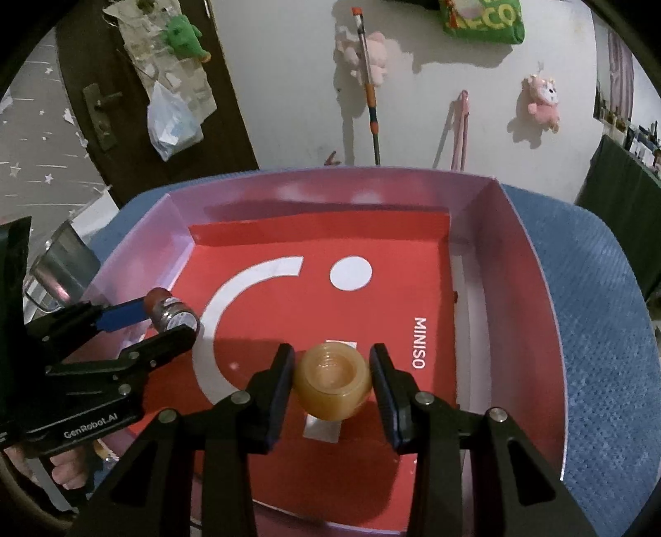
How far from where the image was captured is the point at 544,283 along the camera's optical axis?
0.083 m

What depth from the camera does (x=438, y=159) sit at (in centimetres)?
100.2

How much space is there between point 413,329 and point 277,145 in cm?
132.9

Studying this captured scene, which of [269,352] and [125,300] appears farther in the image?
[125,300]

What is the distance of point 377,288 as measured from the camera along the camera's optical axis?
18.0 cm

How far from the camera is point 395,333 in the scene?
0.156 meters

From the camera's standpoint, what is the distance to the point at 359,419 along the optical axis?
0.127 metres

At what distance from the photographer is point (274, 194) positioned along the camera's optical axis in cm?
20.3

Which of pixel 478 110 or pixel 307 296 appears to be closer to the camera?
pixel 307 296

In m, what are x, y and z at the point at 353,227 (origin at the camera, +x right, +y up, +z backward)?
(0.018, 0.049, -0.204)

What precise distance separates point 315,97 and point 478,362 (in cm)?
121.3

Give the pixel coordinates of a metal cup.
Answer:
(62, 264)

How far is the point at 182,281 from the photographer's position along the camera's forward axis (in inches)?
8.94

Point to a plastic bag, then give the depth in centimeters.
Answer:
[172, 119], 58.9 centimeters

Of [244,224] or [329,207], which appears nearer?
[329,207]

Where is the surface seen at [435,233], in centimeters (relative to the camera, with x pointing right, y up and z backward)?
(8.3, 4.2, -18.7)

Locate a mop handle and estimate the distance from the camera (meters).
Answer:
(369, 95), 0.744 meters

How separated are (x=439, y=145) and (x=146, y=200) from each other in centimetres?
112.9

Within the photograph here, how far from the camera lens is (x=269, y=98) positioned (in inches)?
37.76

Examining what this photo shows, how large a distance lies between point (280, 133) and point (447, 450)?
4.523 ft
